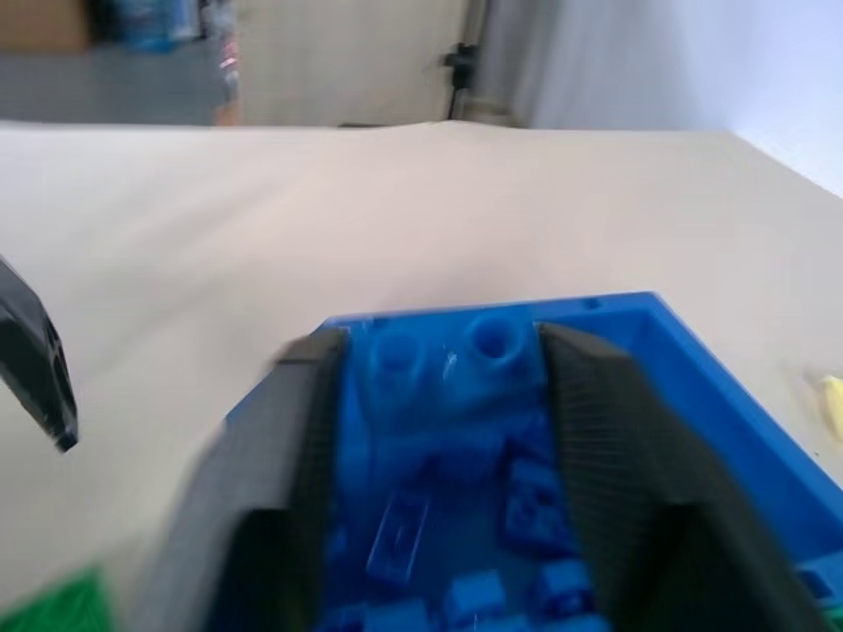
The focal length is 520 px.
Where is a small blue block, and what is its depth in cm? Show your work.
Location: (476, 598)
Edges: (444, 604), (504, 592)
Apparent span = √((504 − 444)² + (604 − 592)²) = 61 px
True span ≈ 1.8 cm
Distance from the camera = focal length × true span ÷ apparent span = 520 × 1.8 ÷ 61 = 15.3 cm
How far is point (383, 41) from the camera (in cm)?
85.5
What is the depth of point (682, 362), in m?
0.203
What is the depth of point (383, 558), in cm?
17.8
